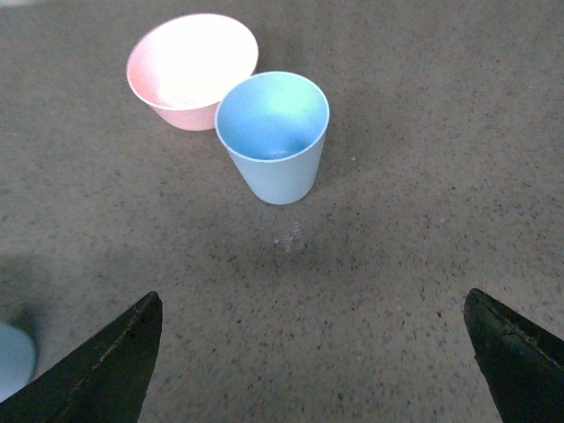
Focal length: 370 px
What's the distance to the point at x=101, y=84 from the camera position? 39.1 cm
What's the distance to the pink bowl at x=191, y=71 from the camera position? 38.0 cm
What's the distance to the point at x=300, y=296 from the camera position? 27.1 cm
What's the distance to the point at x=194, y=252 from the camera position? 29.4 cm
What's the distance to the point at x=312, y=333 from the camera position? 25.8 cm
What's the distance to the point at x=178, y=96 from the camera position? 36.9 cm
